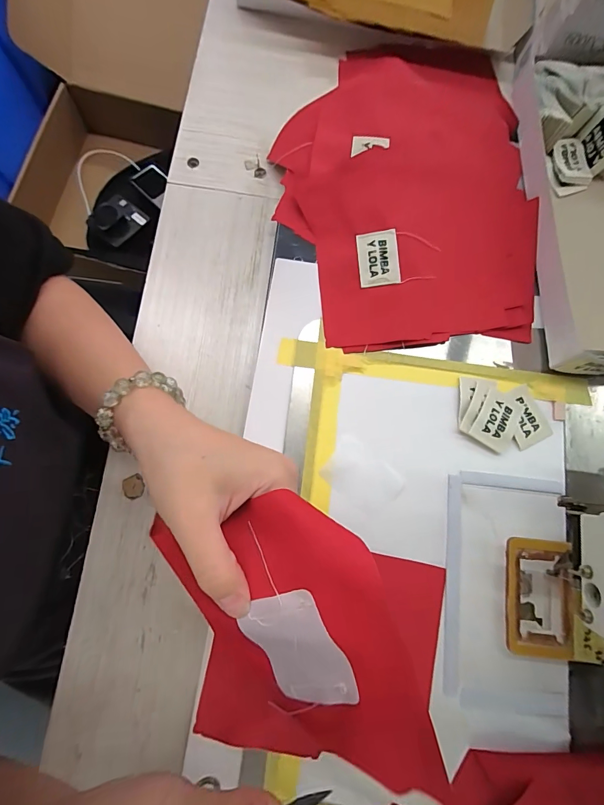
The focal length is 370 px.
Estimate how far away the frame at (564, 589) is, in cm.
27.6
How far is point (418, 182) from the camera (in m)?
0.338
